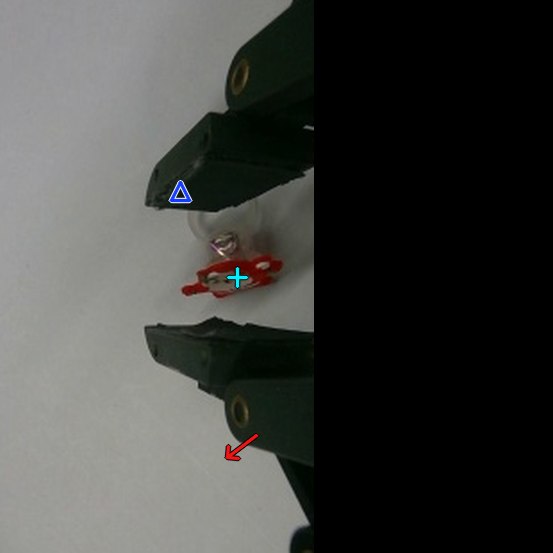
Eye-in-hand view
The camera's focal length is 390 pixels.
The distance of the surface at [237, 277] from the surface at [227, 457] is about 7 centimetres.
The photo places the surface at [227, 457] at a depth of 13 centimetres.
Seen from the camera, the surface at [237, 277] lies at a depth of 9 centimetres.
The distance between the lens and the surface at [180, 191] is 8 centimetres.
